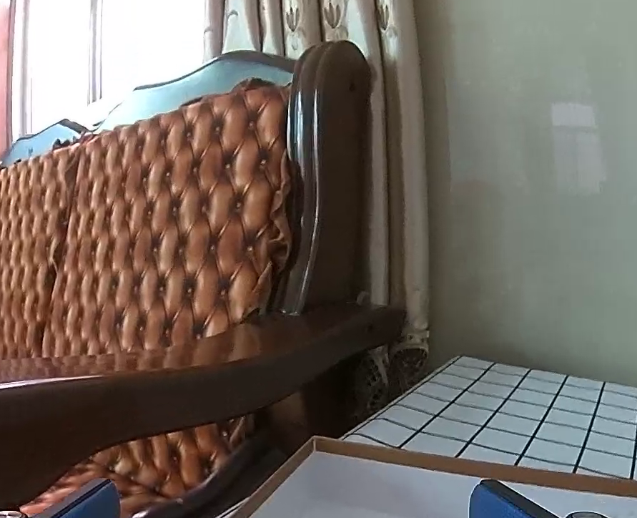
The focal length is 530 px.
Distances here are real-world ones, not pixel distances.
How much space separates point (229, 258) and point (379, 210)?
0.675 feet

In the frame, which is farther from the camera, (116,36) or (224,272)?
(116,36)

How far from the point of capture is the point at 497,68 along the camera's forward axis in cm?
64.4

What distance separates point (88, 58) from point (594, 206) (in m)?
1.240

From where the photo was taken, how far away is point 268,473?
0.534 m

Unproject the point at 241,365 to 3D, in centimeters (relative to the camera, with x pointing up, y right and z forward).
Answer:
(-8.4, -6.2, 42.0)

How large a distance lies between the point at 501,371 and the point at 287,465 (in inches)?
15.16

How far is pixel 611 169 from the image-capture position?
1.879 feet

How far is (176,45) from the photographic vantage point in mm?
1094

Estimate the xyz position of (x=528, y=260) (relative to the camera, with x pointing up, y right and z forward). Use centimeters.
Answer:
(0.5, 26.5, 64.2)

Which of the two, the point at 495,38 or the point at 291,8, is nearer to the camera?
the point at 495,38

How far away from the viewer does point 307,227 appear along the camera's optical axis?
1.986 ft

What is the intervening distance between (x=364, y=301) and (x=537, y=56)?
39.9 cm

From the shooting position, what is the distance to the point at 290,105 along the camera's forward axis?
2.027 feet

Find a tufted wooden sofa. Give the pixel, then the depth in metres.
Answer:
(169, 233), 0.689 metres

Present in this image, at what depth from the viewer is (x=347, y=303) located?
2.096 ft

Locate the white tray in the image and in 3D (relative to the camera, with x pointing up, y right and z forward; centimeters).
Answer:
(547,478), at (-12.1, 13.5, 27.1)

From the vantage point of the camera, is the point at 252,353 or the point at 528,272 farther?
the point at 528,272

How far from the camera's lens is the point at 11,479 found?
24.7 centimetres
